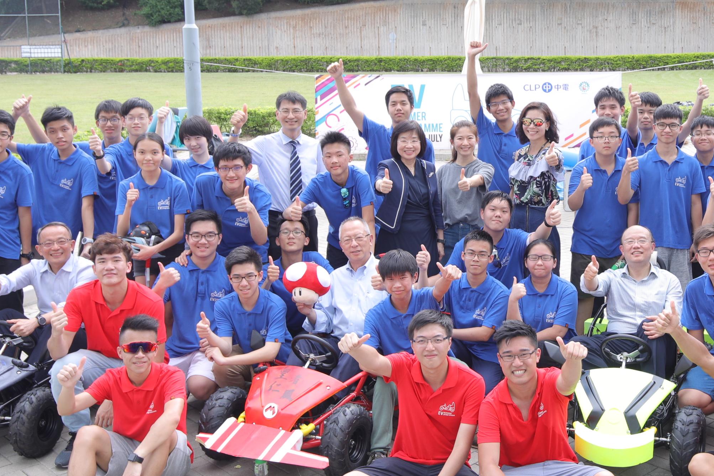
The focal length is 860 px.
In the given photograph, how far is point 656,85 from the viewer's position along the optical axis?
82.6ft

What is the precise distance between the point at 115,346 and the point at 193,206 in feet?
4.68

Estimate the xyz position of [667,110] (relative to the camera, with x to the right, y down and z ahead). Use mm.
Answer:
(2411, -989, 6408)

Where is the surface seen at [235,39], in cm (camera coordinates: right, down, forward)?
(-649, -1097, 4844)

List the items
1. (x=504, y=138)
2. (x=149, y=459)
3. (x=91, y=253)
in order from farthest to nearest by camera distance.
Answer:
(x=504, y=138), (x=91, y=253), (x=149, y=459)

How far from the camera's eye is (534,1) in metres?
46.9

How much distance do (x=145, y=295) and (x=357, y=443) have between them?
1.71 m

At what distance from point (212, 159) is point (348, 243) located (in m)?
2.02

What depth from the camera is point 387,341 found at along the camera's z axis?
18.6 ft

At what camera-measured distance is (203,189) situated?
7066mm

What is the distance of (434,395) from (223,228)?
275 cm

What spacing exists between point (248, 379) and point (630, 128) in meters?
4.16

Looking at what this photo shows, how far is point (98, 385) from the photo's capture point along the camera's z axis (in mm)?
5355

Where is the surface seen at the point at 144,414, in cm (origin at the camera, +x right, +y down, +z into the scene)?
(-118, 99, 530)

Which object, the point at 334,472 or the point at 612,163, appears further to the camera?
the point at 612,163

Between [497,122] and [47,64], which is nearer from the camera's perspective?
[497,122]

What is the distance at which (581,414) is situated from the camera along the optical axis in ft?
17.1

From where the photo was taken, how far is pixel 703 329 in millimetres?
5541

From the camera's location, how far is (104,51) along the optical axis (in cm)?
4843

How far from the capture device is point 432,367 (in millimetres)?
4764

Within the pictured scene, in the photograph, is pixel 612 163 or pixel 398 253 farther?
pixel 612 163

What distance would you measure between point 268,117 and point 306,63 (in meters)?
22.4

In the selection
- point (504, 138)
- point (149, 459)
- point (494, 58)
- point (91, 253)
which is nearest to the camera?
point (149, 459)
